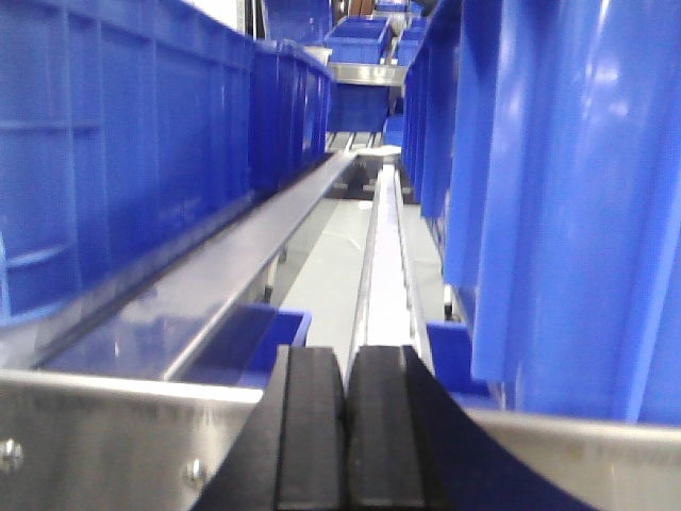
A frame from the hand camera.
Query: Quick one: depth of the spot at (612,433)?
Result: 172 millimetres
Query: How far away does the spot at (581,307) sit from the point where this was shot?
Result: 174 millimetres
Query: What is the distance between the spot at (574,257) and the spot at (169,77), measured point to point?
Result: 291 millimetres
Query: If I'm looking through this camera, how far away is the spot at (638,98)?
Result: 157 millimetres
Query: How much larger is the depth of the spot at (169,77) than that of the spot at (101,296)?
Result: 70 millimetres
